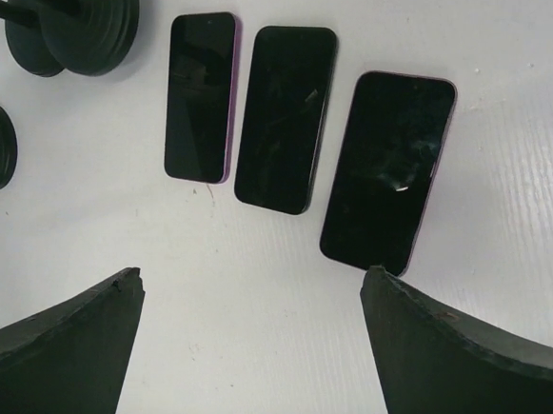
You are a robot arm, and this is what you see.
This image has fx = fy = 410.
approach-axis distance from the fingertips to the purple phone located at [205, 31]:
280 millimetres.
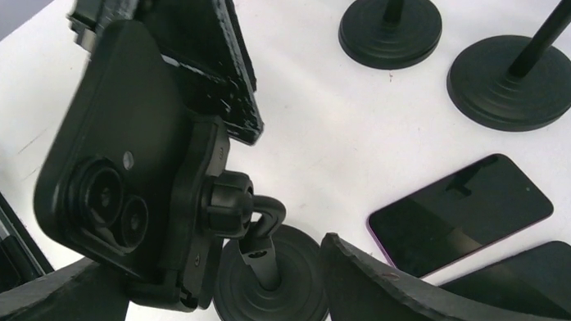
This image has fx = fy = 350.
approach-axis distance from the fingertips to the black metal stand located at [514, 75]:
237 millimetres.
